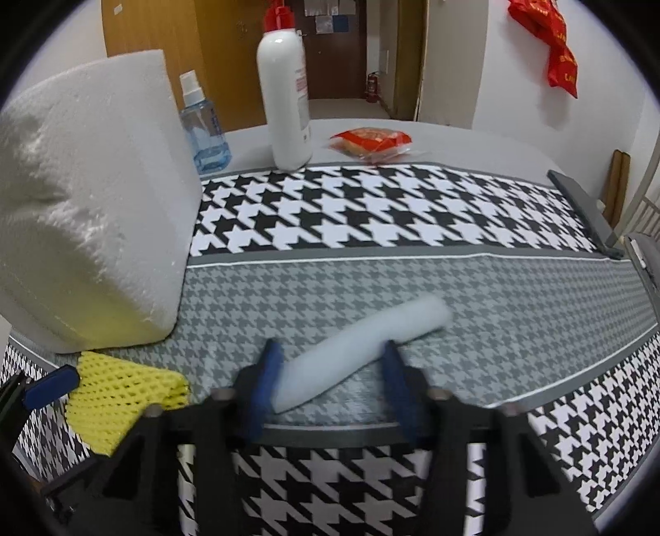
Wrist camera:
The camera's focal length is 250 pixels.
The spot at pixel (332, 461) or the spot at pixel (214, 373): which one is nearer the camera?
the spot at pixel (332, 461)
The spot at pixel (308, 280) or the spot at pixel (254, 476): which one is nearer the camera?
the spot at pixel (254, 476)
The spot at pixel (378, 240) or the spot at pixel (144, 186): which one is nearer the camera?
the spot at pixel (144, 186)
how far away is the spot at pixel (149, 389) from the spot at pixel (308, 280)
11.7cm
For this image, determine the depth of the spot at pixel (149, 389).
10.1cm
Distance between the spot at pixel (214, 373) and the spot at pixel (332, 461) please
7.7cm
